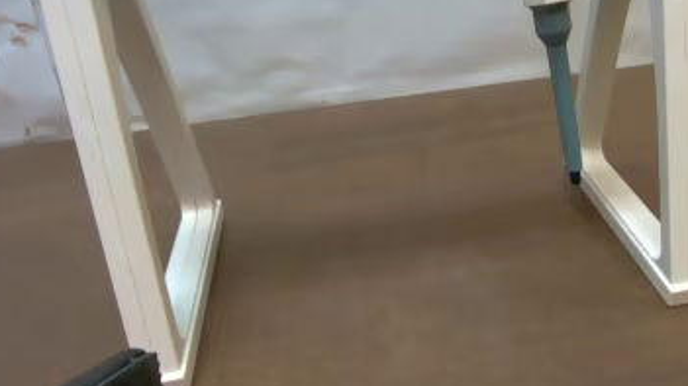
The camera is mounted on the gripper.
Is pixel [330, 104] at a shallower depth than the legs at pixel [114, 155]?
No
depth from camera for pixel [418, 128]
No need to be exact. Tell me briefly.
57 cm or so.
Relative to pixel [202, 253], how far back does pixel [361, 175] sit? No need to be exact. Tell me briefly.
Just about 9 cm.
